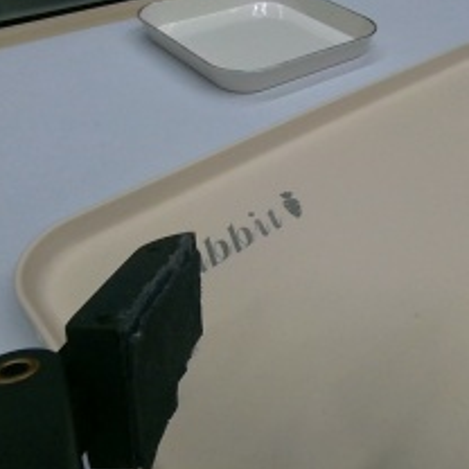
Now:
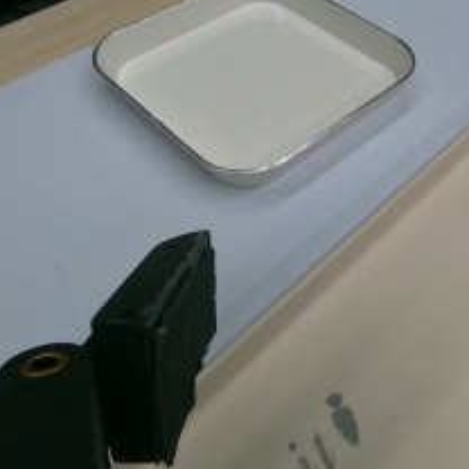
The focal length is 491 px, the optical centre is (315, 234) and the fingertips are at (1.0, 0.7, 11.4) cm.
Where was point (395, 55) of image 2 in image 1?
[362, 27]
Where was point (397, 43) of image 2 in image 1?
[365, 20]
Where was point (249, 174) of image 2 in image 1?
[242, 78]
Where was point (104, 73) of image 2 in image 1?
[147, 22]
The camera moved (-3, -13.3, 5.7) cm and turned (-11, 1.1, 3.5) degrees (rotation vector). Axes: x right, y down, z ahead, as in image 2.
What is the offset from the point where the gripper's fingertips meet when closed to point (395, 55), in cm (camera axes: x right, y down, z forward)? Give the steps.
In image 1: (362, 27)
Lens distortion: small
With the camera's turn undone = (362, 27) rotated by (11, -1.1, -3.5) degrees = (340, -98)
Shift in y = -98 − 55 = -153 px
Pixels from centre = -98 − 234 = -332 px
Depth = (focal length × move down − pixels from centre × move ahead) / shift = (491 × (-13.3) − (-332) × 5.7) / (-153) = (-6530.3 − (-1892.4)) / (-153) = -4637.9 / (-153) = 30.3 cm
Right of the camera = (x − centre x) × depth / focal length = (395 − 315) × 30.3 / 491 = 4.9 cm
Down from the camera = (y − centre y) × depth / focal length = (55 − 234) × 30.3 / 491 = -11.0 cm
Offset = (right, down, depth) − fingertips = (4.9, -11.0, 30.3) − (1.0, 0.7, 11.4) = (3.9, -11.7, 18.9) cm
Would the fingertips close on that exact spot? no
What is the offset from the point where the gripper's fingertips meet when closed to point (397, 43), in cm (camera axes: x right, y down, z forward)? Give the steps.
In image 1: (365, 20)
Lens distortion: small
With the camera's turn undone = (365, 20) rotated by (11, -1.1, -3.5) degrees = (343, -106)
Shift in y = -106 − 43 = -149 px
Pixels from centre = -106 − 234 = -340 px
Depth = (focal length × move down − pixels from centre × move ahead) / shift = (491 × (-13.3) − (-340) × 5.7) / (-149) = (-6530.3 − (-1938)) / (-149) = -4592.3 / (-149) = 30.8 cm
Right of the camera = (x − centre x) × depth / focal length = (397 − 315) × 30.8 / 491 = 5.1 cm
Down from the camera = (y − centre y) × depth / focal length = (43 − 234) × 30.8 / 491 = -12.0 cm
Offset = (right, down, depth) − fingertips = (5.1, -12.0, 30.8) − (1.0, 0.7, 11.4) = (4.1, -12.7, 19.4) cm
Would the fingertips close on that exact spot? no
